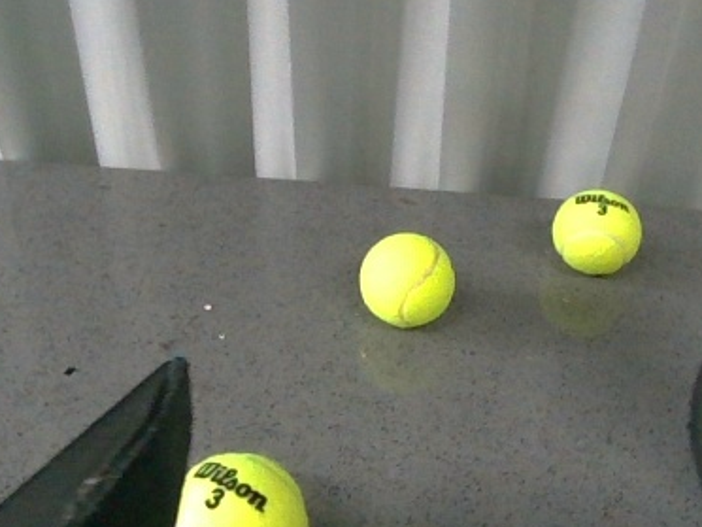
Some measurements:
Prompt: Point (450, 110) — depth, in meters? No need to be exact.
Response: 0.66 meters

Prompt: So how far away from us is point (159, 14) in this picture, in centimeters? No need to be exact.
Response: 64 centimeters

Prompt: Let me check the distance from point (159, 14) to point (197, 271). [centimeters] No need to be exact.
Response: 23 centimeters

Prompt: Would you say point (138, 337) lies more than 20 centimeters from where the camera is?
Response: Yes

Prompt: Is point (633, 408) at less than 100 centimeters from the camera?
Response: Yes

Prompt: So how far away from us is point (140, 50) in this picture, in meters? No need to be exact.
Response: 0.65 meters

